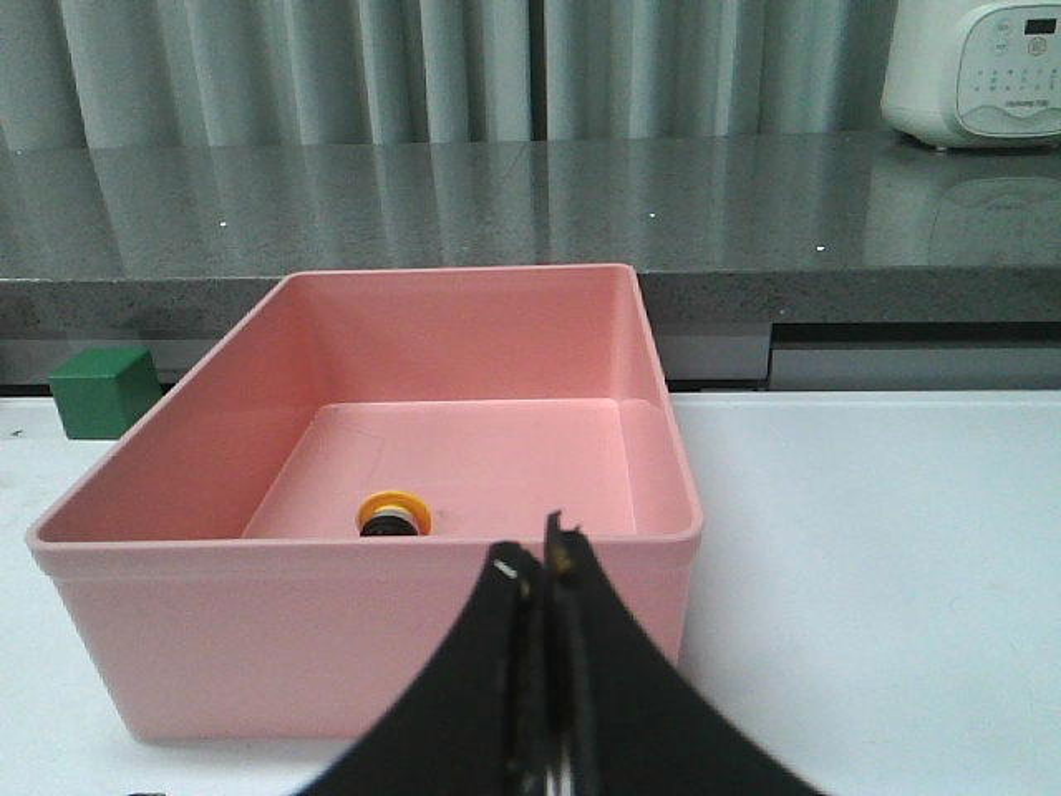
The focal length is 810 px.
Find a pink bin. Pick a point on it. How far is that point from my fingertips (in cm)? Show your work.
Where the fingertips would meet: pixel (546, 602), depth ≈ 11.7 cm
Pink bin: pixel (201, 630), depth ≈ 30.2 cm
Ahead = object depth - fingertip depth = 30.2 - 11.7 = 18.5 cm
Right of the fingertips ≈ -12.2 cm
Down from the fingertips ≈ 6.1 cm
Total distance = √(ahead² + right² + down²) = √(18.5² + (-12.2)² + 6.1²) = 23.0 cm
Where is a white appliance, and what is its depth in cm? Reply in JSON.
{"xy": [982, 70], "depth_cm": 85.4}
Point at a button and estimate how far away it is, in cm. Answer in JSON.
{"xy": [395, 513], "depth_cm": 41.2}
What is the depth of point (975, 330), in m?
0.59
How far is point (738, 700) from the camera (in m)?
0.34
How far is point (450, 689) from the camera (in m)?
0.08
